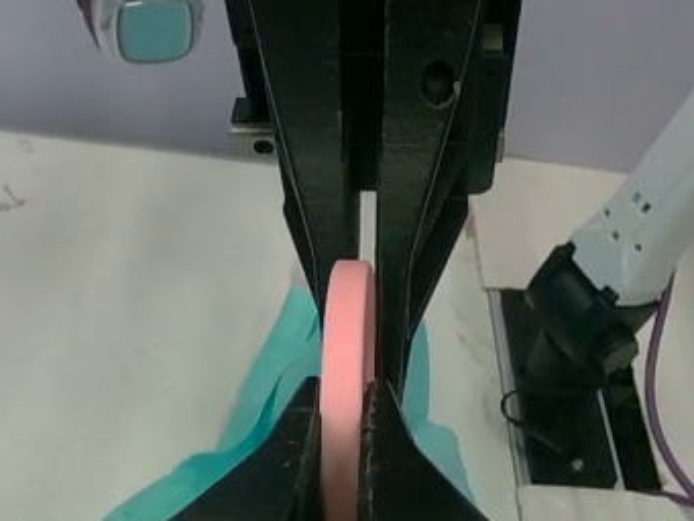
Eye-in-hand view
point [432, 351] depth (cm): 69.6
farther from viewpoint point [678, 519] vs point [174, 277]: point [174, 277]
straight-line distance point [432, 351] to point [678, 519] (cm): 24.3
